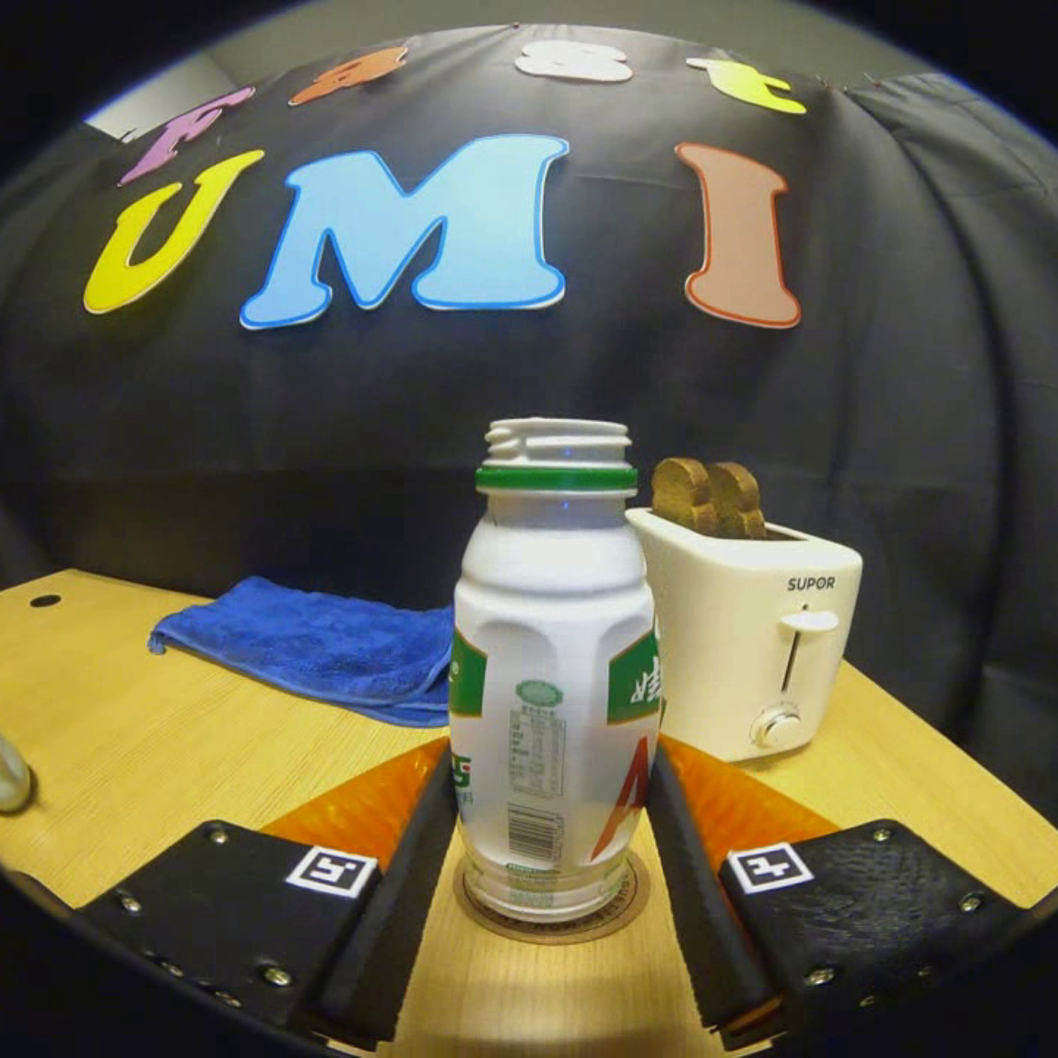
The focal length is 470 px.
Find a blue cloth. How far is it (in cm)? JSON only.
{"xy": [351, 651], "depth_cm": 35.2}
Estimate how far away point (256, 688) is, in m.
0.312
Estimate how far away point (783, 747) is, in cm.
24.8
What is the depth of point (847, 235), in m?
0.383
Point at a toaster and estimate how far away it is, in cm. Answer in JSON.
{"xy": [757, 597], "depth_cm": 21.8}
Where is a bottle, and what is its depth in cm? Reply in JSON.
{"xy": [554, 673], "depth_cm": 8.9}
